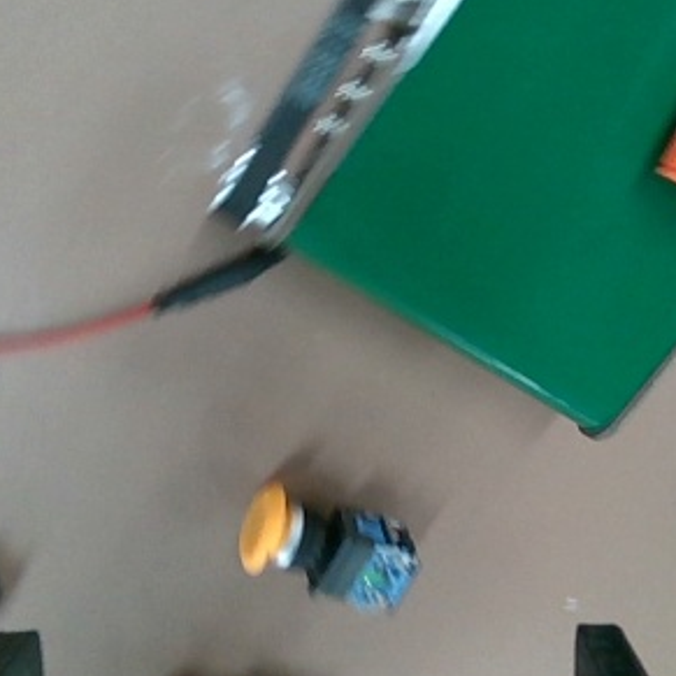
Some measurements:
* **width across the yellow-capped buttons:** 4.3 cm
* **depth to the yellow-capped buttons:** 41.5 cm
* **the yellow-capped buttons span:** 8.3 cm
